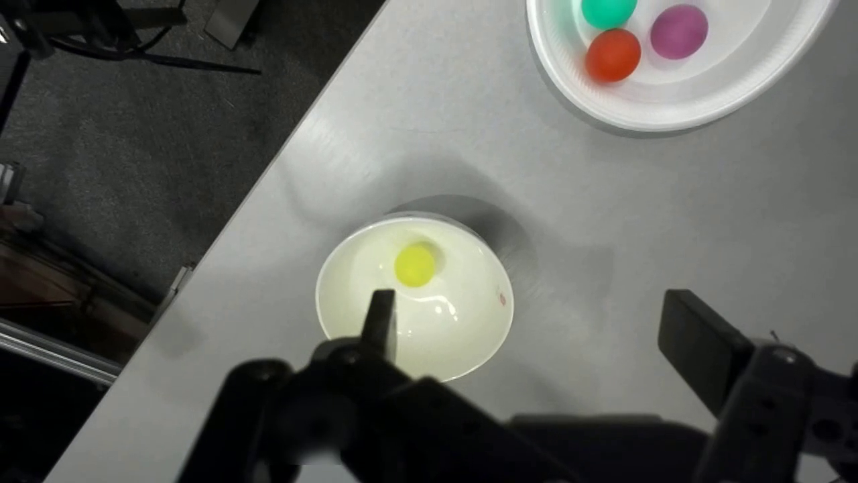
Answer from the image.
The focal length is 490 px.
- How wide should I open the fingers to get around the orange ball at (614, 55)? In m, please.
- 0.040 metres.
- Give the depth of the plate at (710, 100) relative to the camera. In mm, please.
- 398 millimetres.
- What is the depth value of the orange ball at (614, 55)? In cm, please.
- 37.4 centimetres.
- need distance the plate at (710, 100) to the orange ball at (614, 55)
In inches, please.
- 3.7 inches.
